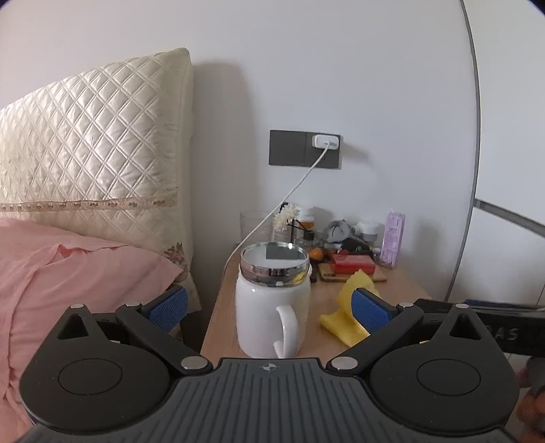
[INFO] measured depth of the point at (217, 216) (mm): 631
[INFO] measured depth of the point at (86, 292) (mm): 270
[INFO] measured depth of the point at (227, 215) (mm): 630
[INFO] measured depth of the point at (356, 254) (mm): 530
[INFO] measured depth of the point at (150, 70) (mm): 420
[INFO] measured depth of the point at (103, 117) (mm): 427
